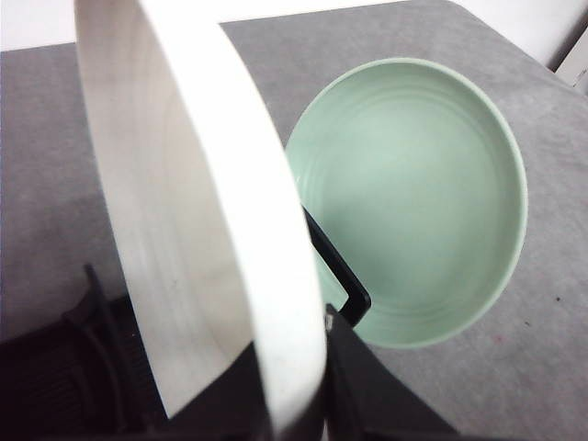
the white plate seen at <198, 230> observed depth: 18 cm
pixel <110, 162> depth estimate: 20 cm
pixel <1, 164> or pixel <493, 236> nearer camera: Pixel <493, 236>
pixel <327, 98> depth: 33 cm
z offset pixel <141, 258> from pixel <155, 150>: 4 cm
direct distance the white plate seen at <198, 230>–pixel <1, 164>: 31 cm
